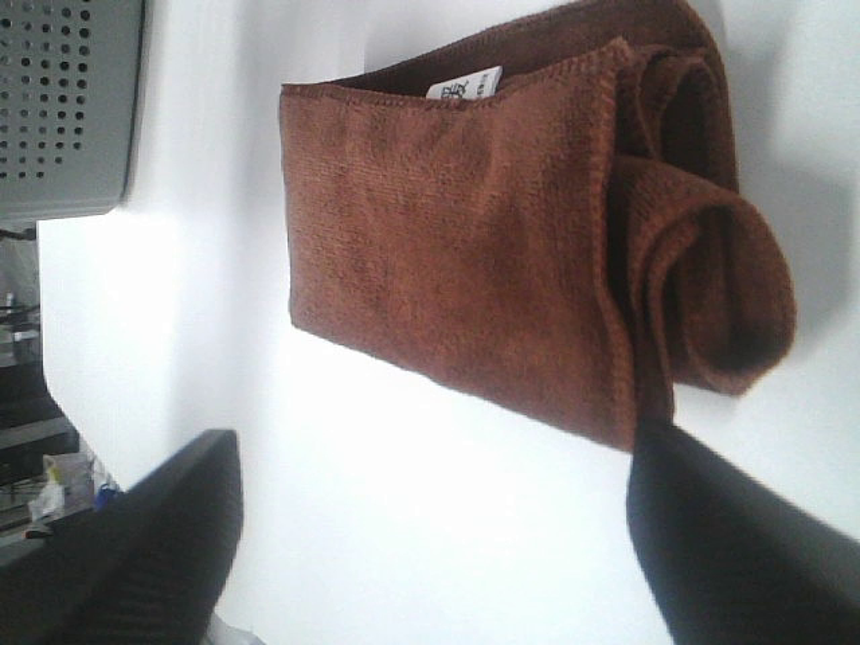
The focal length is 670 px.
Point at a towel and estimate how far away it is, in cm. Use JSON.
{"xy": [511, 230], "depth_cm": 17.2}
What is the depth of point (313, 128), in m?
0.23
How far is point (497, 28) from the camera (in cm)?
22.1
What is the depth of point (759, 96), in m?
0.18
